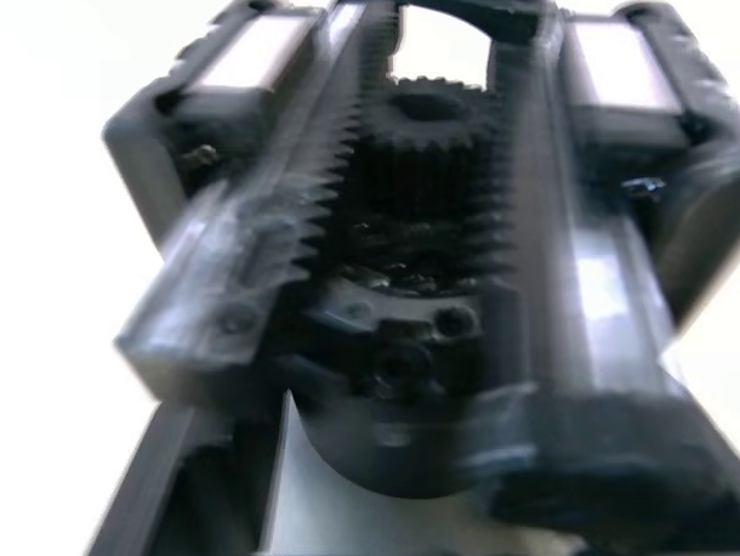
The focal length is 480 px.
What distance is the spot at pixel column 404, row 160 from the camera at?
0.071m
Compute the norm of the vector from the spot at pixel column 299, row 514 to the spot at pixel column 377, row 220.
0.056m
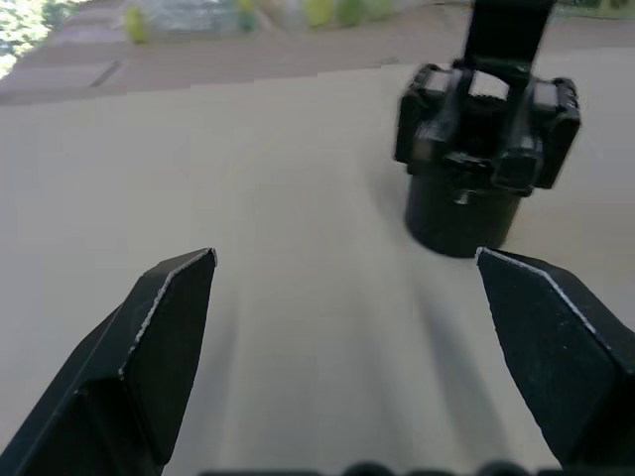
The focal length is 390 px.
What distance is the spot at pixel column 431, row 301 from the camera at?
0.163m
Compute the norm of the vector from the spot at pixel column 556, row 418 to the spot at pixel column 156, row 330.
0.073m
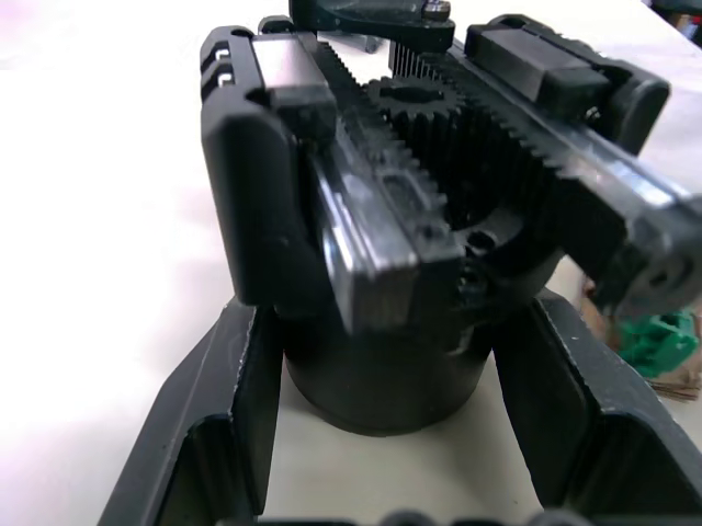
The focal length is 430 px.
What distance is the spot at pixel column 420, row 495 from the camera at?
0.086m
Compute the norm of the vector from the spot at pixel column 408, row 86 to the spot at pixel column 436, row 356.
0.044m
